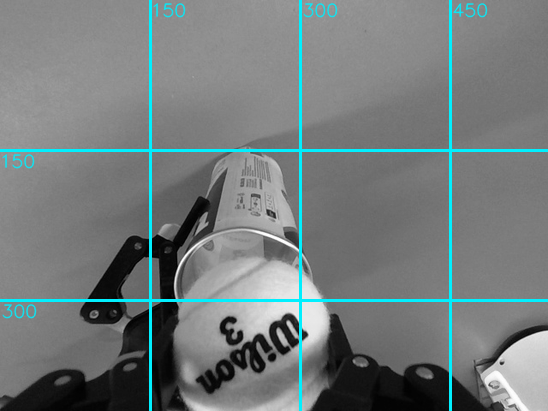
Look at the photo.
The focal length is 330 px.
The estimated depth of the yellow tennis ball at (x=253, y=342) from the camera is 11.8 centimeters.
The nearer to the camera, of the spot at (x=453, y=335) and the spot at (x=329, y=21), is the spot at (x=329, y=21).
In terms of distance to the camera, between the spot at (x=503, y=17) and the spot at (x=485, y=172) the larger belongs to the spot at (x=485, y=172).
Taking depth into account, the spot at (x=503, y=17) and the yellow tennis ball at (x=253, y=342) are 38.5 centimeters apart.
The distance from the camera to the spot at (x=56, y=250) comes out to 39.5 centimeters.
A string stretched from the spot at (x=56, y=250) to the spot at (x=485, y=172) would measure 52.3 centimeters.
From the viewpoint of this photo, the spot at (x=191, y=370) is 12.0 centimeters away.
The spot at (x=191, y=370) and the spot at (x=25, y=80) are 33.7 centimeters apart.
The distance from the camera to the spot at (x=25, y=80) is 31.4 centimeters.
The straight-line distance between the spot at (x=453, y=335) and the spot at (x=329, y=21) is 48.4 centimeters.
